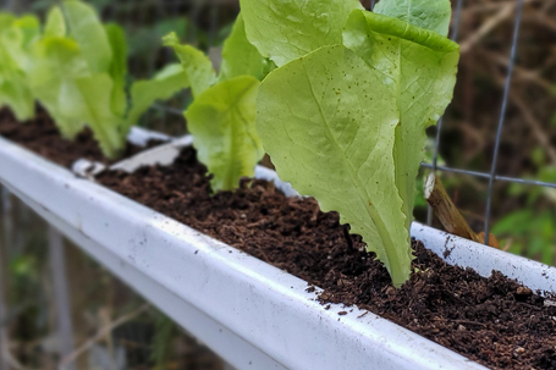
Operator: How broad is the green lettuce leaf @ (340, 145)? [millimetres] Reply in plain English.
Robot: A grasp on the green lettuce leaf @ (340, 145) requires a jaw opening of about 50mm.
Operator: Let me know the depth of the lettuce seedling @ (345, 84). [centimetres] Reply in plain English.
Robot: Along the camera's viewing axis, the lettuce seedling @ (345, 84) is 35.7cm out.
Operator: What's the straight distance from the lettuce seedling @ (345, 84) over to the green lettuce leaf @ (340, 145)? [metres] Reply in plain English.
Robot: The lettuce seedling @ (345, 84) and the green lettuce leaf @ (340, 145) sit about 0.026m from each other.
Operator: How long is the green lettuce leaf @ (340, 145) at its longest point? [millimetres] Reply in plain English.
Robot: The true length of the green lettuce leaf @ (340, 145), not its pixel size, is 122mm.
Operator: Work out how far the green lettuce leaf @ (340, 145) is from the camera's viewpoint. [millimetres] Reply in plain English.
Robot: The camera is separated from the green lettuce leaf @ (340, 145) by 371mm.
